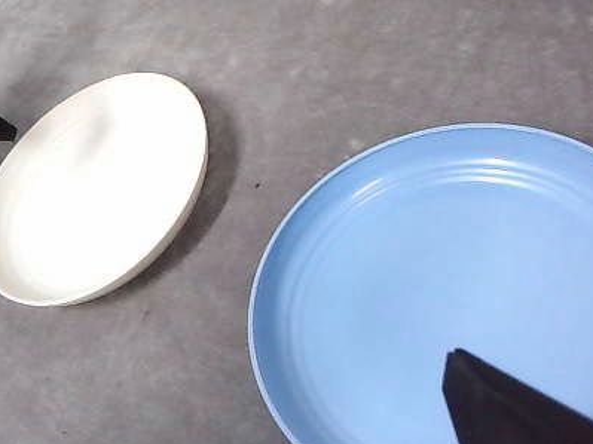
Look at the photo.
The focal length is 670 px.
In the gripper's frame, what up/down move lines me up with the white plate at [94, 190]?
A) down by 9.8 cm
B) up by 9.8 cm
A
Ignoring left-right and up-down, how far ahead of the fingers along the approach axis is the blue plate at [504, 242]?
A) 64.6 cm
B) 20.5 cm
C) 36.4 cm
B
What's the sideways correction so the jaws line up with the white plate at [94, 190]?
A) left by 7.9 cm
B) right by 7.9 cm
A
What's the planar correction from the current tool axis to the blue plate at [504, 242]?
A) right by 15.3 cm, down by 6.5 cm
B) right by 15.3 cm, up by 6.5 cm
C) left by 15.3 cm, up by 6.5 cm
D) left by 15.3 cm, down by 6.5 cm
A
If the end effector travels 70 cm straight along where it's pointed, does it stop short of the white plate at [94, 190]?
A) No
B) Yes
A
